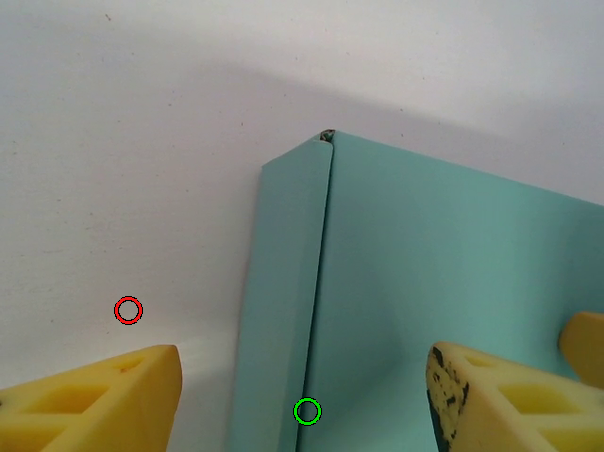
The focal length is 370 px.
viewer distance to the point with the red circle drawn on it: 11.3 centimetres
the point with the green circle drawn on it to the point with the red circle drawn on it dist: 6.3 centimetres
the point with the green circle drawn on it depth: 8.6 centimetres
